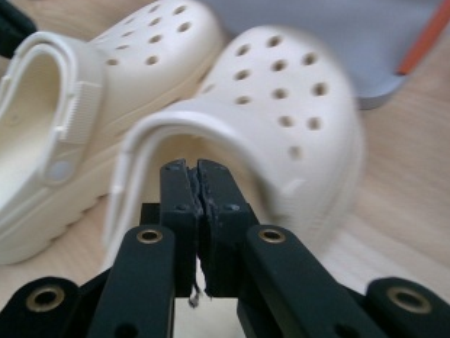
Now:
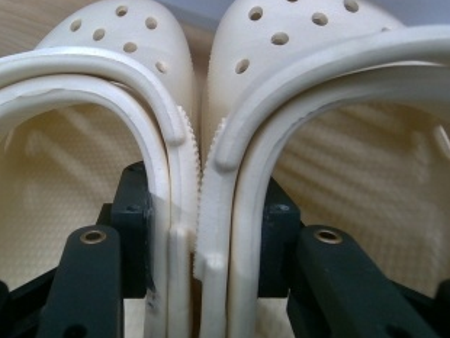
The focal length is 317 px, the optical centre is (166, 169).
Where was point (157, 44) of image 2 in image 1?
[131, 44]
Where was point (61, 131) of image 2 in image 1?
hidden
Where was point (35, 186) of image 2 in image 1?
hidden
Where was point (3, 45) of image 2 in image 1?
hidden
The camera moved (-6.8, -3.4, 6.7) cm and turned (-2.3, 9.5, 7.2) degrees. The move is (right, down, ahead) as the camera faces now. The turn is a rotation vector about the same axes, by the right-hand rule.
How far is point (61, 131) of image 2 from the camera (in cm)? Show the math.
Match in image 1: hidden, so can't triangulate
Estimated depth: about 19.4 cm
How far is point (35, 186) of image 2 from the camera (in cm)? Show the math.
Match in image 1: hidden, so can't triangulate
Estimated depth: about 18.9 cm
